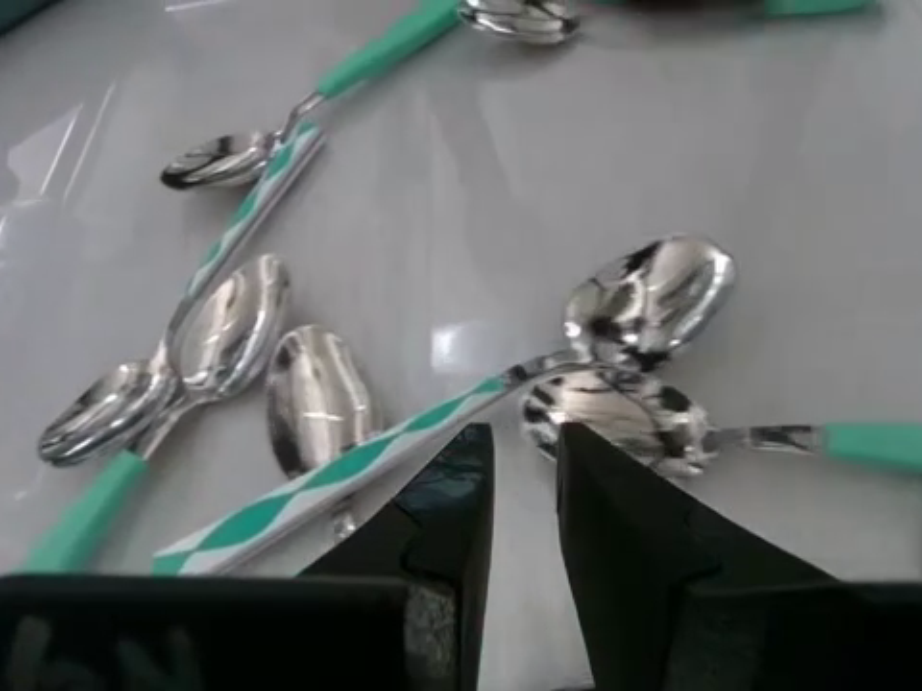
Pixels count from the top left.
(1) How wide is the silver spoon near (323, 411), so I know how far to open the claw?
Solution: Around 3.3 cm across.
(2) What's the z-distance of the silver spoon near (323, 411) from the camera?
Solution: The camera is 19.8 cm from the silver spoon near (323, 411).
